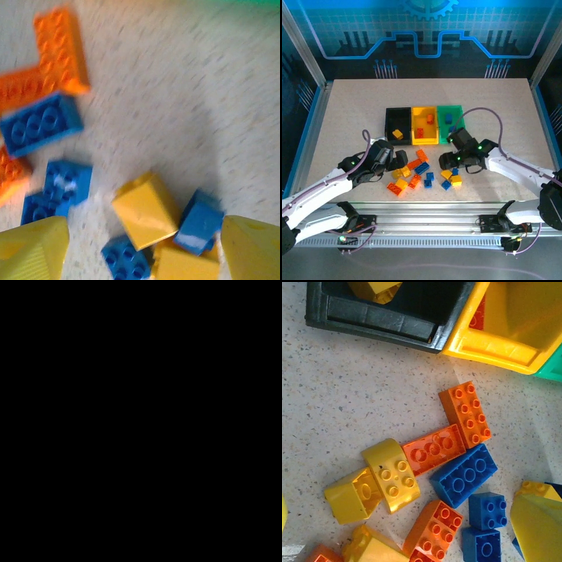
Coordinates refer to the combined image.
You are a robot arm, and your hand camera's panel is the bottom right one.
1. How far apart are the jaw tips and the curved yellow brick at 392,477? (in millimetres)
103 mm.
